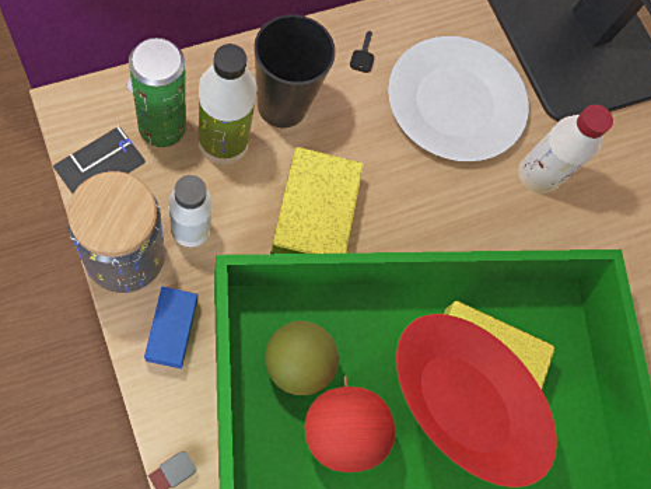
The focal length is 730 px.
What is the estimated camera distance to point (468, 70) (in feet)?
2.906

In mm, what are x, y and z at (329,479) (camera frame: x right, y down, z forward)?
(3, 225, 705)

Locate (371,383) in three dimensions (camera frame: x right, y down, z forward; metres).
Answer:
(0.045, 0.139, 0.743)

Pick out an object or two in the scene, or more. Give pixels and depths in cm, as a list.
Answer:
- cup (294, 60): 80.3 cm
- sponge (317, 203): 76.3 cm
- box (171, 327): 70.4 cm
- plate (476, 400): 69.4 cm

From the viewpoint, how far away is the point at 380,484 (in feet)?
2.335

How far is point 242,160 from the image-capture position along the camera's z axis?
0.804 metres

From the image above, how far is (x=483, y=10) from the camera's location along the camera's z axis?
92.4cm

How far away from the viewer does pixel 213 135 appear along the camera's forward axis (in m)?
0.738

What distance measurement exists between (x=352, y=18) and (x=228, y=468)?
1.794ft

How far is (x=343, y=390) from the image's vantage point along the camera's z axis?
2.206ft

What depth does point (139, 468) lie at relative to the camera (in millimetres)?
1265

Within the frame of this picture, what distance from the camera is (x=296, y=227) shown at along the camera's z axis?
75.0 centimetres

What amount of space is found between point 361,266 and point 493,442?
19.7cm
